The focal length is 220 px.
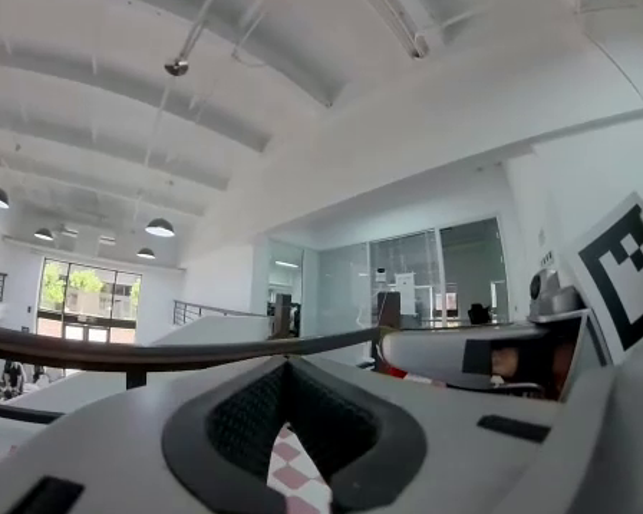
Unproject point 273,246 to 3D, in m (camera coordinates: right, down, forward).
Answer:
(-0.891, -0.202, 3.951)

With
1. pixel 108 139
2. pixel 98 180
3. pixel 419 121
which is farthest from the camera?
pixel 98 180

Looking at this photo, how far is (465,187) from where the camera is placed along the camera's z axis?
2.095 m

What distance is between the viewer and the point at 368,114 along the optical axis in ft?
6.589

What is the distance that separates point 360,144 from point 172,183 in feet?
12.378

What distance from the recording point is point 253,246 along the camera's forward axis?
349.5cm

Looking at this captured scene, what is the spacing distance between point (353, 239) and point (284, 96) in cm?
254.6

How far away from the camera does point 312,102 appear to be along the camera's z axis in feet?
7.437

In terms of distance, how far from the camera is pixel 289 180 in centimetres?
268.5

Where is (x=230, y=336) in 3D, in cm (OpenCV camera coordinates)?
(-93.6, 84.9, 206.2)

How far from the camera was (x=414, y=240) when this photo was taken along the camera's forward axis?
3.466 m

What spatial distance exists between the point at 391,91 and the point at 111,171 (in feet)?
16.331

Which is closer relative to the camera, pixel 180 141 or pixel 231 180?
pixel 180 141

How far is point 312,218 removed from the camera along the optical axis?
2.592m

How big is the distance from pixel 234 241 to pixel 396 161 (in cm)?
287.7

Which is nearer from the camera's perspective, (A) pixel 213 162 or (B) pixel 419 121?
(B) pixel 419 121

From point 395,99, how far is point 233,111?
2154 millimetres

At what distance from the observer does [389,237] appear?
373.1 cm

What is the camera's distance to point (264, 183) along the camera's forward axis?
10.058 ft

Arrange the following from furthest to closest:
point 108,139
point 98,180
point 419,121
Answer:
1. point 98,180
2. point 108,139
3. point 419,121

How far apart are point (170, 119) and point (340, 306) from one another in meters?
4.237

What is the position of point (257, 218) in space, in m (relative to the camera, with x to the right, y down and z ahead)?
(-0.924, -0.561, 3.032)

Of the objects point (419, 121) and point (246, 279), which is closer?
point (419, 121)
